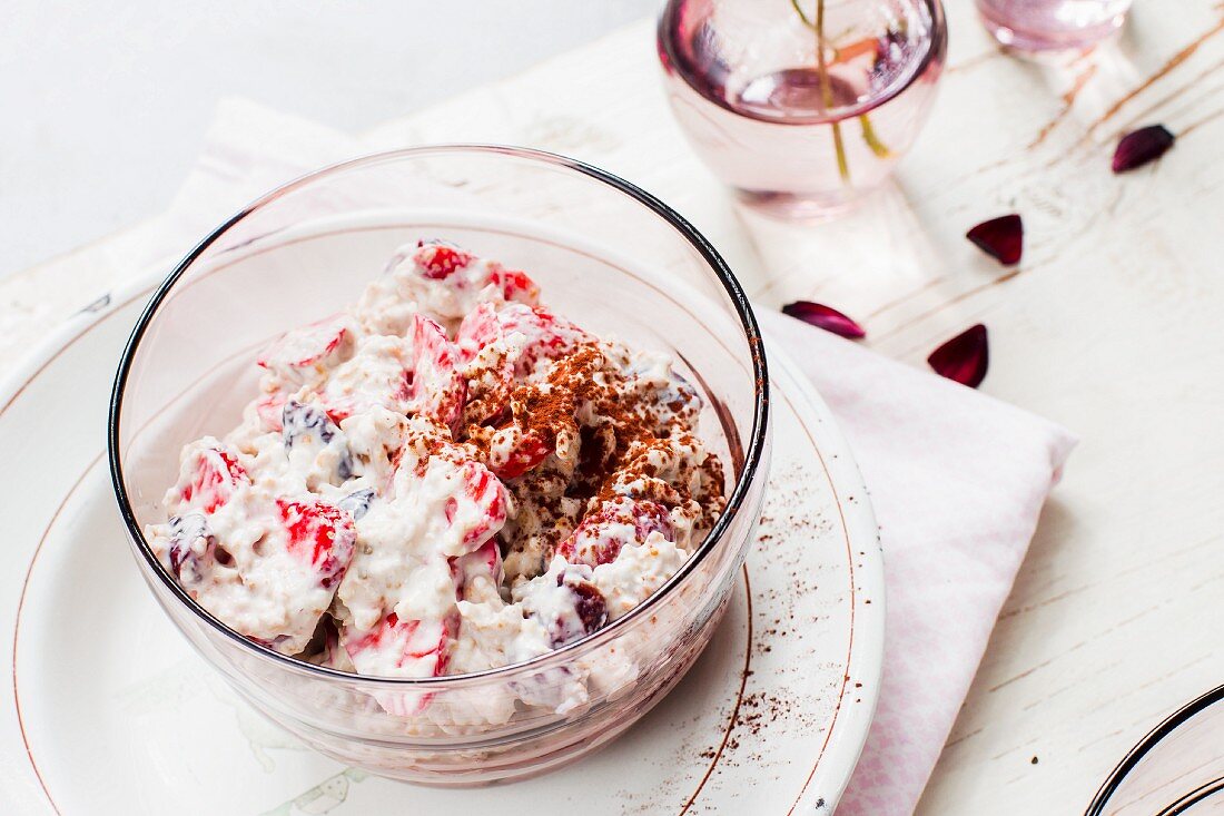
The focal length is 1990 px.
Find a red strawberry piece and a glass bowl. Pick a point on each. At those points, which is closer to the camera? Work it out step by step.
Red strawberry piece: at (436, 374), depth ≈ 41.4 cm
Glass bowl: at (583, 283), depth ≈ 47.6 cm
Depths: 41.4 < 47.6
Closer: red strawberry piece
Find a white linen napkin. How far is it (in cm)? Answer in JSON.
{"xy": [890, 424], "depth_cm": 48.2}
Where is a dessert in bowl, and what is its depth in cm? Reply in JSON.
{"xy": [443, 455], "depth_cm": 39.1}
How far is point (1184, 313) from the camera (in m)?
0.514
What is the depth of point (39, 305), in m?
0.532
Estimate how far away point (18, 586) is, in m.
0.438
